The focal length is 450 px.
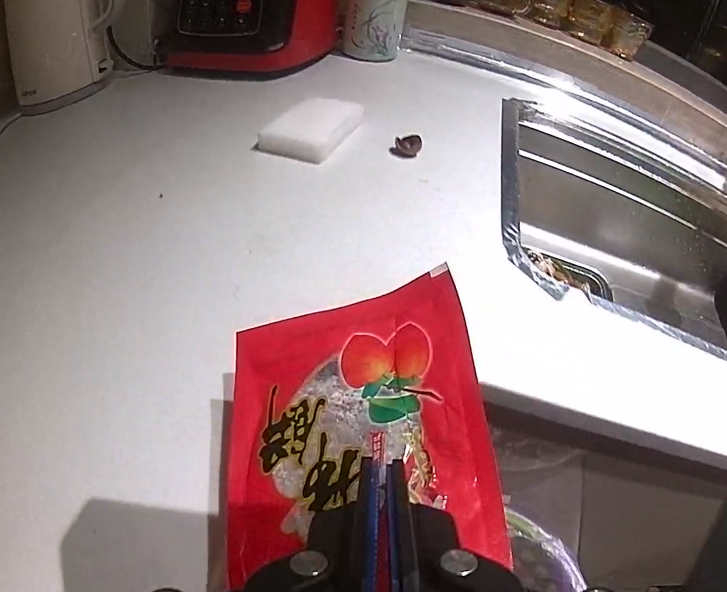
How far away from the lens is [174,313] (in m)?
0.252

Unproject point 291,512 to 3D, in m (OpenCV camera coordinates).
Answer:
(-0.024, 0.069, 0.133)

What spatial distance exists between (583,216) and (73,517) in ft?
2.378

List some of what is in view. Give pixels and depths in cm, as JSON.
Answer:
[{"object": "red snack wrapper", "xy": [356, 404], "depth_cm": 14.7}]

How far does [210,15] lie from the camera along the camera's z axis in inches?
18.28

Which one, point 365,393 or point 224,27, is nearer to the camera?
point 365,393

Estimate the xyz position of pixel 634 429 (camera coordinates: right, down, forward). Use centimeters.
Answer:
(16.8, 7.7, 23.5)

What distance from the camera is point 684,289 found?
25.51 inches

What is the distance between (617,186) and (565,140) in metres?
0.110

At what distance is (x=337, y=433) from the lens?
143 mm

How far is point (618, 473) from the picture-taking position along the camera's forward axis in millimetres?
290

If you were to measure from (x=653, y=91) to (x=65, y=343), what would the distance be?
2.693 ft

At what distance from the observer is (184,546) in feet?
0.541

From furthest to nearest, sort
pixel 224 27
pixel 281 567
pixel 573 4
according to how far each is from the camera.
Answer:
pixel 573 4
pixel 224 27
pixel 281 567

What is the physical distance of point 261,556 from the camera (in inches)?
5.08

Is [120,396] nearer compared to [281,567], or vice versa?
[281,567]

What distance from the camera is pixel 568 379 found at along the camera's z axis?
0.824 feet

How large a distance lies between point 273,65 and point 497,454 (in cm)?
49.2
